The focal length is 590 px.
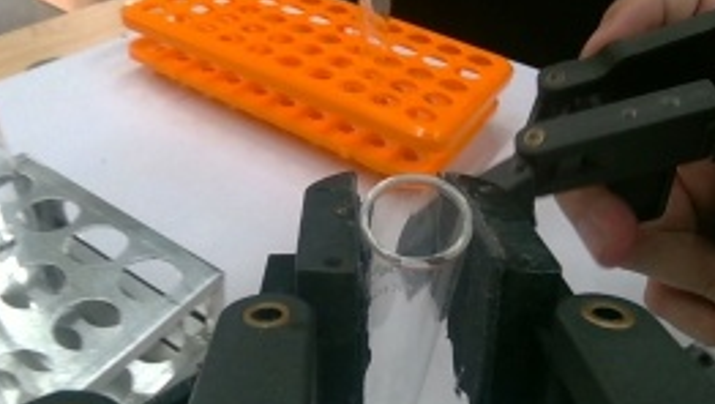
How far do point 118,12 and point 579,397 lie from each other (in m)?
0.57

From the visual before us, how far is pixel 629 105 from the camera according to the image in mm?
148

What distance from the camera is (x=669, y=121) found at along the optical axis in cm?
14.2

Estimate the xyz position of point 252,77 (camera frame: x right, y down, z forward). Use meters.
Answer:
(-0.064, -0.076, 0.362)

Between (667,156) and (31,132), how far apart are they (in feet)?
1.13

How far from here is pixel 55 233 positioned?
190mm

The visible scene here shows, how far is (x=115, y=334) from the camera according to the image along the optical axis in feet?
0.54

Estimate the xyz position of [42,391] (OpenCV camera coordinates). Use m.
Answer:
(-0.081, 0.049, 0.148)

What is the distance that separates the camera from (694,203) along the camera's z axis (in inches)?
7.29

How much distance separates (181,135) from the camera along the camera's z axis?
14.63 inches

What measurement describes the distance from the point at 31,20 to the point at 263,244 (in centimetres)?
205.8

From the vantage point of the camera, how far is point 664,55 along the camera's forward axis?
0.16m

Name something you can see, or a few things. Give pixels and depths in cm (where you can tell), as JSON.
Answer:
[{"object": "orange rack", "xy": [309, 39], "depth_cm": 38.6}, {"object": "clear glass test tube", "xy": [410, 298]}]

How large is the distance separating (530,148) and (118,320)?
0.12 meters

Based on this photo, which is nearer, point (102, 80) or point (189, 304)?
point (189, 304)

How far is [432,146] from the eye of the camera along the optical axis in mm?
322

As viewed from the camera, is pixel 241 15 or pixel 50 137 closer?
pixel 50 137

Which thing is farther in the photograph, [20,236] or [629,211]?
[20,236]
